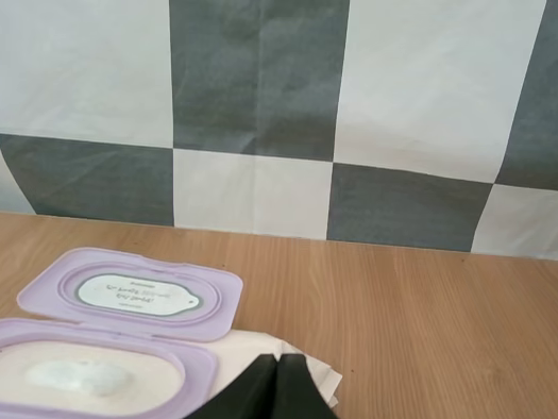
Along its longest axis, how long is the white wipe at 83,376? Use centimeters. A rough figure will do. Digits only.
4
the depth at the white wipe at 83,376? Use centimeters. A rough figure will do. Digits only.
17
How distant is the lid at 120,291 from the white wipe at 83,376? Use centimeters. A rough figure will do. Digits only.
7
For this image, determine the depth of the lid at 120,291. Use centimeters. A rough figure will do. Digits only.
24
